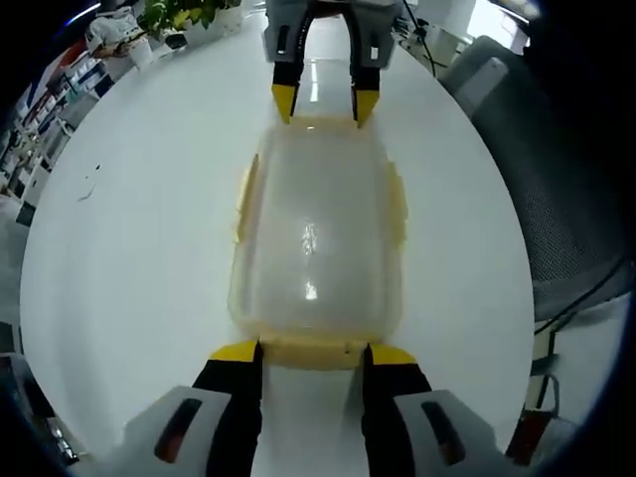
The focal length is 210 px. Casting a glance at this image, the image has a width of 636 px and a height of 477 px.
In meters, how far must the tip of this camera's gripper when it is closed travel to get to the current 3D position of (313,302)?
0.016

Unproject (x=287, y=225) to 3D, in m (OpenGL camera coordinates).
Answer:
(-0.020, 0.015, -0.148)

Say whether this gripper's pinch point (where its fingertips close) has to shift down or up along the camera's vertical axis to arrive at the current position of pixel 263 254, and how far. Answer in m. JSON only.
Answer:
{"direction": "up", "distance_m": 0.044}

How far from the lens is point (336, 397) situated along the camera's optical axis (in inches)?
4.41

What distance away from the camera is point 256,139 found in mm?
177

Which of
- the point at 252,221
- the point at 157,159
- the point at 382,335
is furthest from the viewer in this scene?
the point at 157,159

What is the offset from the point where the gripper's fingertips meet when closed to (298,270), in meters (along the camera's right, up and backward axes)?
(-0.008, 0.034, -0.014)

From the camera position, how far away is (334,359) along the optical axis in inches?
4.42

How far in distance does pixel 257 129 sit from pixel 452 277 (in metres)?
0.221

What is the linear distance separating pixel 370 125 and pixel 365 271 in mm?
150

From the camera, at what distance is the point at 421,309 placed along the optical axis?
0.131m

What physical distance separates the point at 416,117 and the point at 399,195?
13.1 cm

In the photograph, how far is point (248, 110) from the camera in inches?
7.63

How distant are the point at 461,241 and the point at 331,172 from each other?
0.412 ft

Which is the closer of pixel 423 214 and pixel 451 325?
pixel 451 325

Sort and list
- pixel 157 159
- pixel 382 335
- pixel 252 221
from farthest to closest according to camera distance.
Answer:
1. pixel 157 159
2. pixel 252 221
3. pixel 382 335

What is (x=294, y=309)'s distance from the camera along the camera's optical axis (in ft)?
0.427

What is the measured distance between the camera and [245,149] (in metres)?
0.173

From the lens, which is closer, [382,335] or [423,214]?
[382,335]

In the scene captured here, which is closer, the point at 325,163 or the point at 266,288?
the point at 266,288

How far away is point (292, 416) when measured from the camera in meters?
0.107

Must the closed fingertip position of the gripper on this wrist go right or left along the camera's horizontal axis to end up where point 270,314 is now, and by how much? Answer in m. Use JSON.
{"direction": "left", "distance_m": 0.026}

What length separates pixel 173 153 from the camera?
0.577 feet

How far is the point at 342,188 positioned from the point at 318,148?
0.047 metres

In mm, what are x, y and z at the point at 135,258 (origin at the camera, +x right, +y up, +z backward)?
(-162, -12, -139)

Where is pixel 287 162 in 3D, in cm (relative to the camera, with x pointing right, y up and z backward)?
(-2.3, 7.0, -16.6)

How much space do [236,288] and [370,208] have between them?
0.113 meters
